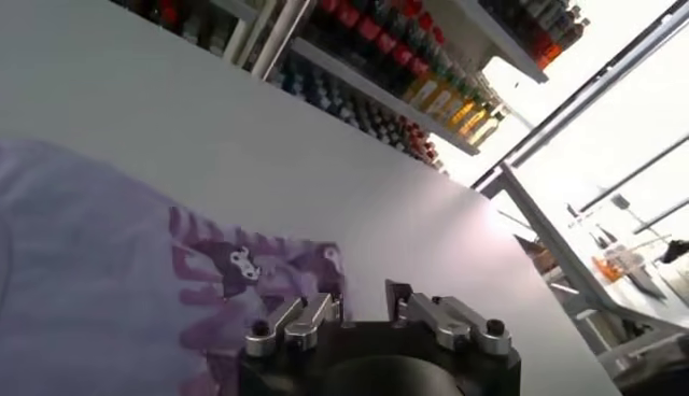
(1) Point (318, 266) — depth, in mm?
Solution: 315 mm
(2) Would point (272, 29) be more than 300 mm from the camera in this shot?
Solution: yes
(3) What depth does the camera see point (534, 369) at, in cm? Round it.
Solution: 45 cm
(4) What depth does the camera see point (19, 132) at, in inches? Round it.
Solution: 9 in
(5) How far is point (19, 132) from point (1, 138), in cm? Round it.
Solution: 1 cm
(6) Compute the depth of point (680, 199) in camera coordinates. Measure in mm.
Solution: 2595 mm
